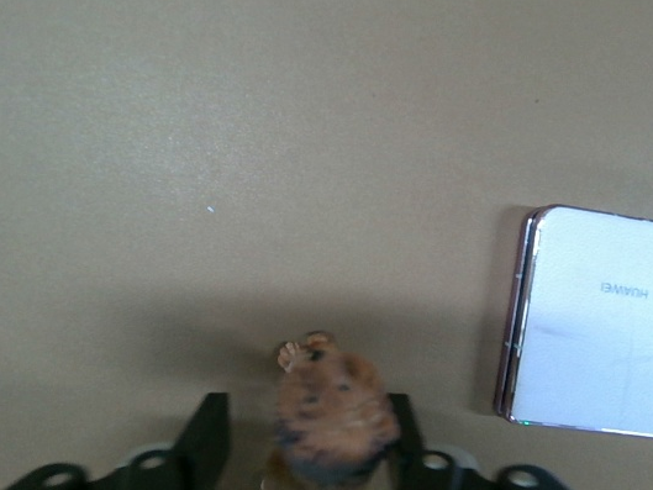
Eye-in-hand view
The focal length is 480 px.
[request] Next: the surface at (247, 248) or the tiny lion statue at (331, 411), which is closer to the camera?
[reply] tiny lion statue at (331, 411)
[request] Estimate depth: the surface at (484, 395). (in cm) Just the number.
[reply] 19.2
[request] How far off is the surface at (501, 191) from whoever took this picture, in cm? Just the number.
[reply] 19.0
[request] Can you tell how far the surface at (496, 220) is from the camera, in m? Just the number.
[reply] 0.190
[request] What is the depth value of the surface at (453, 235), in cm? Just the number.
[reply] 18.8
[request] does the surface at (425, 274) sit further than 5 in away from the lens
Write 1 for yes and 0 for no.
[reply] 1
